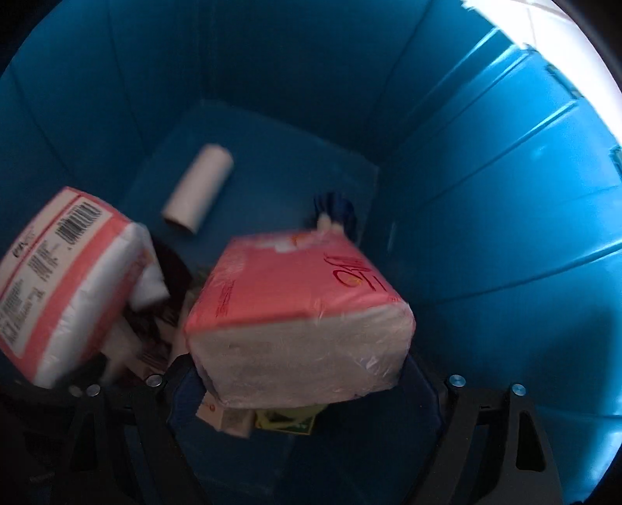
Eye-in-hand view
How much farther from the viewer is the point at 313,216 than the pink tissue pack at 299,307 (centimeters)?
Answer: approx. 21.9 cm
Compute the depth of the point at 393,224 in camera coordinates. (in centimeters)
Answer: approx. 26.0 cm
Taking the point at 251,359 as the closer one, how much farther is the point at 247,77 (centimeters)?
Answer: approx. 16.8 cm
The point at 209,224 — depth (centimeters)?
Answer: approx. 26.9 cm
